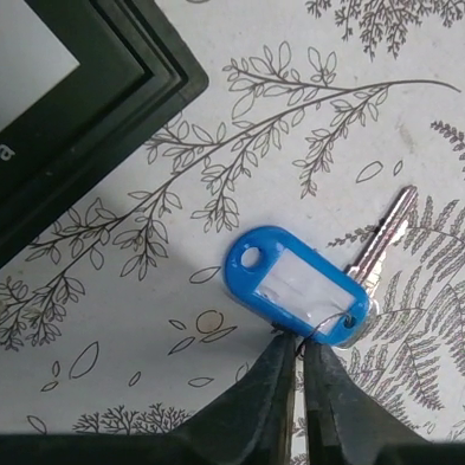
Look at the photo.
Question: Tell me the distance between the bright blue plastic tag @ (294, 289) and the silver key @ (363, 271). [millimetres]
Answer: Around 25 millimetres.

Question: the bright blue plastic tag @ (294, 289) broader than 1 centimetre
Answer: Yes.

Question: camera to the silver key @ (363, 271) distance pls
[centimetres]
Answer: Around 15.2 centimetres.

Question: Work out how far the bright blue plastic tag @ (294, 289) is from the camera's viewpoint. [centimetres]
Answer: Around 13.9 centimetres.

